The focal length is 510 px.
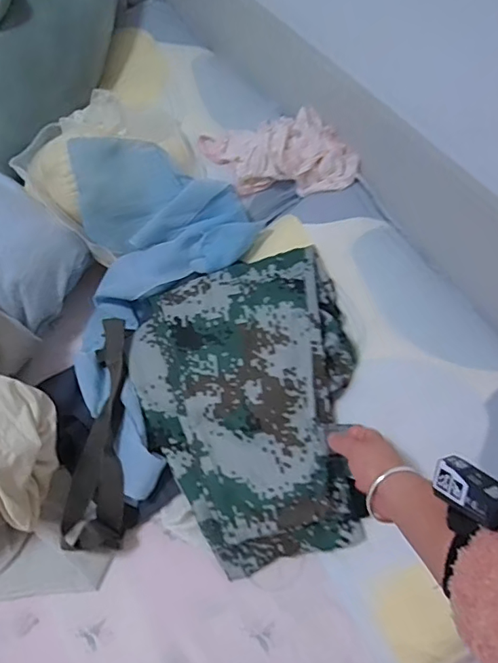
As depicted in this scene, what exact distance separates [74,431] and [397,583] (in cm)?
44.9

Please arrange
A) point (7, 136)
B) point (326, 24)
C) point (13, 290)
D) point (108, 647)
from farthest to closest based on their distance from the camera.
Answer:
1. point (7, 136)
2. point (326, 24)
3. point (13, 290)
4. point (108, 647)

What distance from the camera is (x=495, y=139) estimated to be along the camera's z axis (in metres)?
0.639

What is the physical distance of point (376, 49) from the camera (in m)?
0.730

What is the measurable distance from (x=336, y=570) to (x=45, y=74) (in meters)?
0.879

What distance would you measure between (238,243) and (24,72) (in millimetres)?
452

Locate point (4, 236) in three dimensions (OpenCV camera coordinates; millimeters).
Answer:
(-339, -131, 704)

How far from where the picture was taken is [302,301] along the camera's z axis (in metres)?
0.683

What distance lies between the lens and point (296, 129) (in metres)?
0.840

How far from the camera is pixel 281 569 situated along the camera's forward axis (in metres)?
0.687

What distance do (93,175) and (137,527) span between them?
0.509 metres

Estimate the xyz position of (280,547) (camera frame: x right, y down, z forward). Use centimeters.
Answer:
(4.2, 28.9, 67.9)

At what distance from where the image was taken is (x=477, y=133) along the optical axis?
656 mm

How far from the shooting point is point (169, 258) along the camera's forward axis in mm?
790

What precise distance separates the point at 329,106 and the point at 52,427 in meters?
0.653

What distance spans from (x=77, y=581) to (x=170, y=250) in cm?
48.2

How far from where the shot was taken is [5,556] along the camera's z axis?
2.219 feet

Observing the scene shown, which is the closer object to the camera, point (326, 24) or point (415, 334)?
point (326, 24)

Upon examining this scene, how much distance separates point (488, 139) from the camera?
64.8cm

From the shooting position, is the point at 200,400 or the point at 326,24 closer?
the point at 200,400

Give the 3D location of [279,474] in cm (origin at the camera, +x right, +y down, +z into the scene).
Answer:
(4.0, 18.7, 66.4)

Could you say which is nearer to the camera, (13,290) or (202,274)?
(13,290)

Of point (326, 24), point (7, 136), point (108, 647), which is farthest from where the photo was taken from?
point (7, 136)
